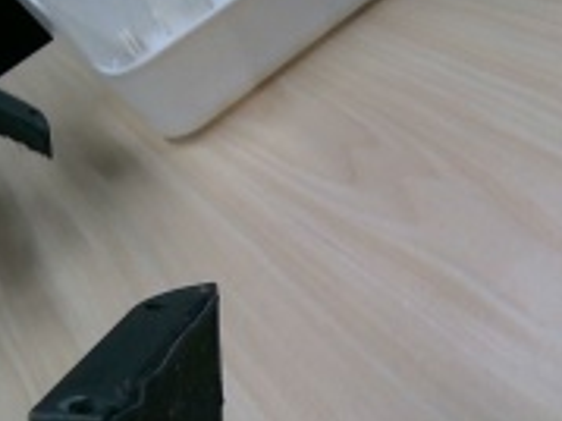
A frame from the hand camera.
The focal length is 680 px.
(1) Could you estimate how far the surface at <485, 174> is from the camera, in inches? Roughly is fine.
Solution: From the lens, the surface at <485, 174> is about 10 in away.
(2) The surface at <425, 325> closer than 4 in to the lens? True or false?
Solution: False
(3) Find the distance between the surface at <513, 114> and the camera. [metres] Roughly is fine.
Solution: The z-distance from the camera to the surface at <513, 114> is 0.27 m.
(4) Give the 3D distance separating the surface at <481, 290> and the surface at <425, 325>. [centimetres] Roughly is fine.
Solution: Measured point to point, the surface at <481, 290> and the surface at <425, 325> are 2 cm apart.
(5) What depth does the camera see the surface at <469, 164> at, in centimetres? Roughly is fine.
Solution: In this image, the depth of the surface at <469, 164> is roughly 26 cm.
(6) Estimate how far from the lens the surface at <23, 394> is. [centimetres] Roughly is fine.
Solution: The distance between the lens and the surface at <23, 394> is 29 cm.
